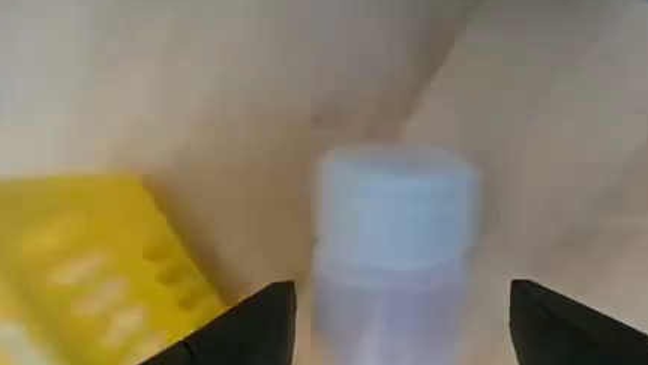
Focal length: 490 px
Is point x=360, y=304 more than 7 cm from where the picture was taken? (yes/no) Yes.
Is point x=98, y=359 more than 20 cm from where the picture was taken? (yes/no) No.
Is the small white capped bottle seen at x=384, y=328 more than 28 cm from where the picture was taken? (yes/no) No.
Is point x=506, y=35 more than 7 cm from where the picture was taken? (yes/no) Yes.
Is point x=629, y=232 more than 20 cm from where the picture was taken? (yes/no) No.
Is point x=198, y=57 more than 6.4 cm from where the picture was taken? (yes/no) Yes.
